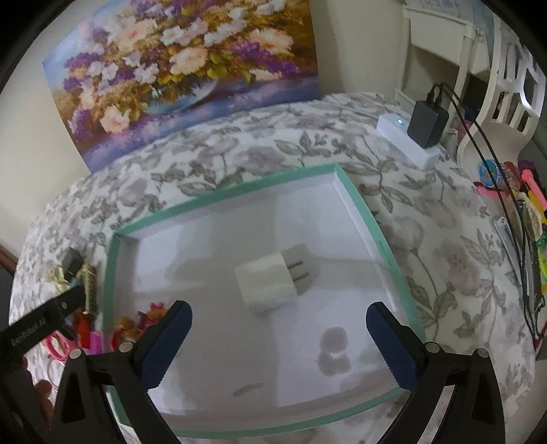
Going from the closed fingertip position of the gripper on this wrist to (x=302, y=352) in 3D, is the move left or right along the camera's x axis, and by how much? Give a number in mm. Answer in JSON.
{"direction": "right", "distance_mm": 20}

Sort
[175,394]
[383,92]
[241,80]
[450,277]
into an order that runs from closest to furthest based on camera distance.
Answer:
[175,394]
[450,277]
[241,80]
[383,92]

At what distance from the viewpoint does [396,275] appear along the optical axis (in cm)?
16.0

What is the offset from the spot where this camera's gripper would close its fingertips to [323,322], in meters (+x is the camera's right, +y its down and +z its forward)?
(0.039, 0.035, 0.041)

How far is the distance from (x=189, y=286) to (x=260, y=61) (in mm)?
402

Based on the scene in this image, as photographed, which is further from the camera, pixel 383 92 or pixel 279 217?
pixel 383 92

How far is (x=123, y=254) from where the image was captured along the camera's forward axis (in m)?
0.222

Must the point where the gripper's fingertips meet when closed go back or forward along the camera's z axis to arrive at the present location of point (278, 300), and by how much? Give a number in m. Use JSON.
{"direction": "forward", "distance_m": 0.035}

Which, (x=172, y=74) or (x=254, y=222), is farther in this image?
(x=172, y=74)

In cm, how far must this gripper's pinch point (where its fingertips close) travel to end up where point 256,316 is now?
6.2

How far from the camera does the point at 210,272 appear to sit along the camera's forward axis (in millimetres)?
204

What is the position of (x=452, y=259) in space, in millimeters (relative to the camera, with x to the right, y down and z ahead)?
(203, 22, 180)

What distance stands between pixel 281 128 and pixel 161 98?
0.262 m

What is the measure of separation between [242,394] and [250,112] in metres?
0.447

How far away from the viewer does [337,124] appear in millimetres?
312

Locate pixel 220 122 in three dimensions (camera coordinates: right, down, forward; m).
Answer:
(-0.112, -0.235, 0.359)

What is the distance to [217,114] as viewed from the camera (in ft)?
1.194

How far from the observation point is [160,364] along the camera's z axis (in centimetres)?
6.9

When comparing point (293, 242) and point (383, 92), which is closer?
point (293, 242)

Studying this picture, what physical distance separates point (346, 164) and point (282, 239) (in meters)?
0.145

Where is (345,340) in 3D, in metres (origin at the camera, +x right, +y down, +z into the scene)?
(0.059, 0.086, 0.159)

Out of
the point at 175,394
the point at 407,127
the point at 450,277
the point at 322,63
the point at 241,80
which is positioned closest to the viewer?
the point at 175,394

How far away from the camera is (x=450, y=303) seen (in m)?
0.158

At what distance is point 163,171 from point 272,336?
30.3cm

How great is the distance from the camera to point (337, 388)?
140 mm

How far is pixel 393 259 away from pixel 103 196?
1.583 feet

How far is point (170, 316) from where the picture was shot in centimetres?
8.7
